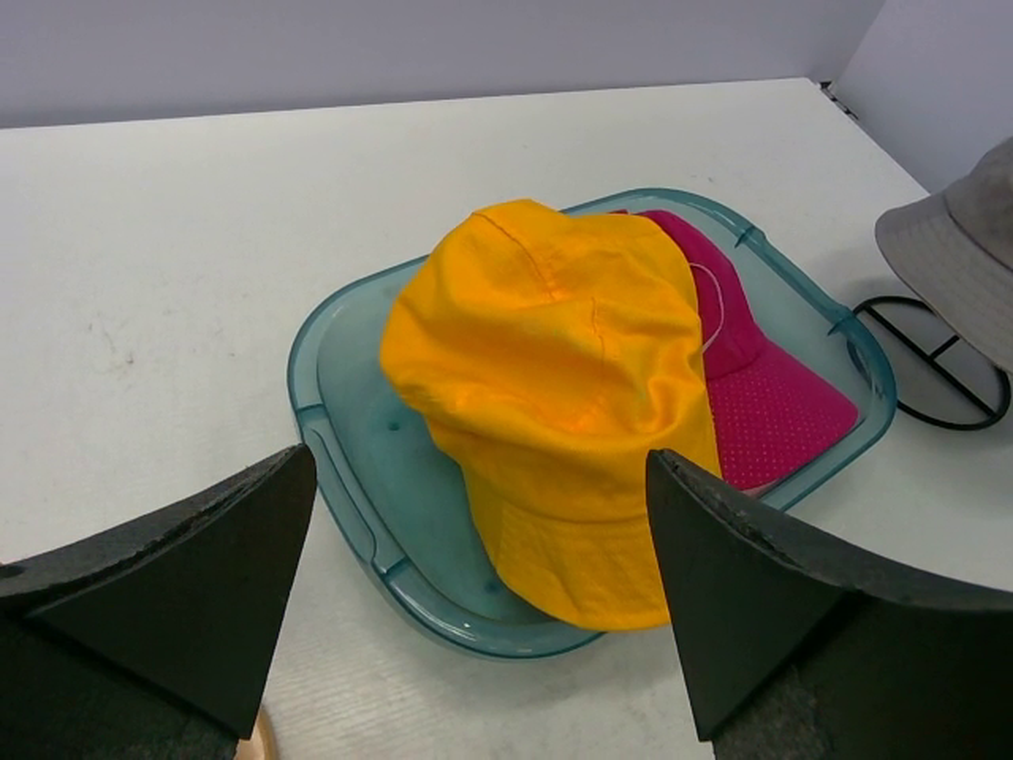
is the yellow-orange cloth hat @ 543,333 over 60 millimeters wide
Yes

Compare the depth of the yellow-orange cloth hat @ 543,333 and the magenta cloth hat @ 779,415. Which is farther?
magenta cloth hat

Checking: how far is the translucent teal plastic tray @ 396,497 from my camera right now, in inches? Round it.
16

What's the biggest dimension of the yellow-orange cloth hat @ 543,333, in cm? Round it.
21

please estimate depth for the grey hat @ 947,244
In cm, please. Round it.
41

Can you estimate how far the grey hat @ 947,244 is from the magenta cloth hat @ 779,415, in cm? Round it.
18

